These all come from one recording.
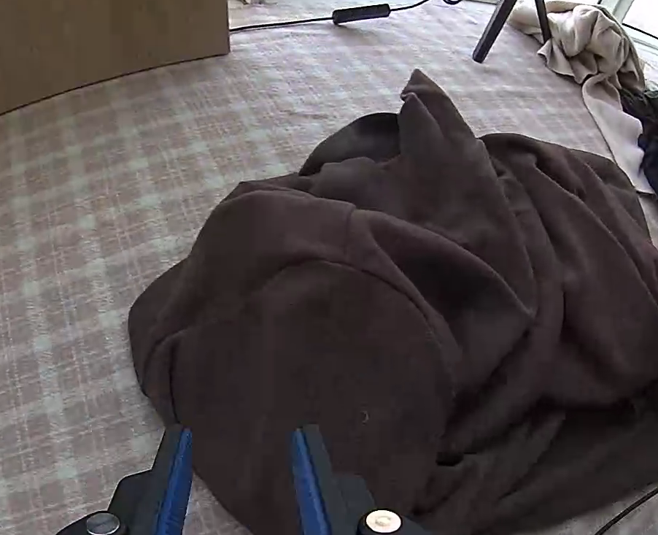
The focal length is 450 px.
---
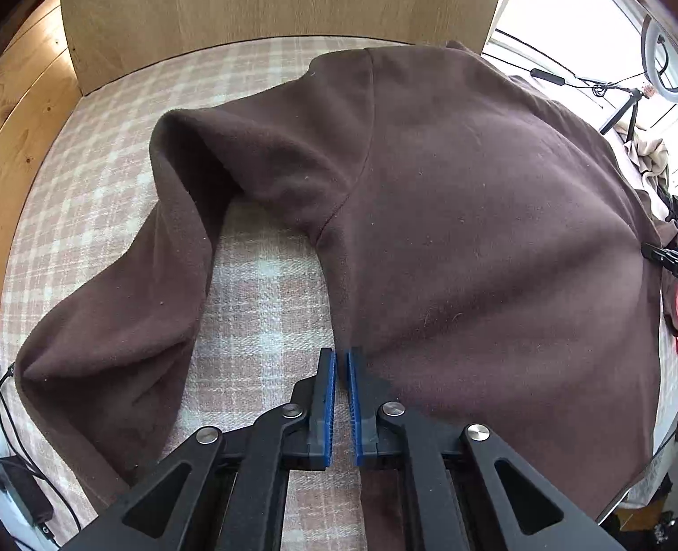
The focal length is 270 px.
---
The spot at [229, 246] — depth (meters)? 0.166
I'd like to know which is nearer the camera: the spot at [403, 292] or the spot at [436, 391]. spot at [436, 391]
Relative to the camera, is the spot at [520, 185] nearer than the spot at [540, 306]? no
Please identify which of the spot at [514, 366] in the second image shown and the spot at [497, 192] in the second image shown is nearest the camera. spot at [514, 366] in the second image shown
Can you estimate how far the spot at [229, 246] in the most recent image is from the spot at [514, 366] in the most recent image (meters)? 0.182
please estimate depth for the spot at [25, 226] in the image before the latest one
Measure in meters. 0.286
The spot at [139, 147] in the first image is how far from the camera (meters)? 0.346
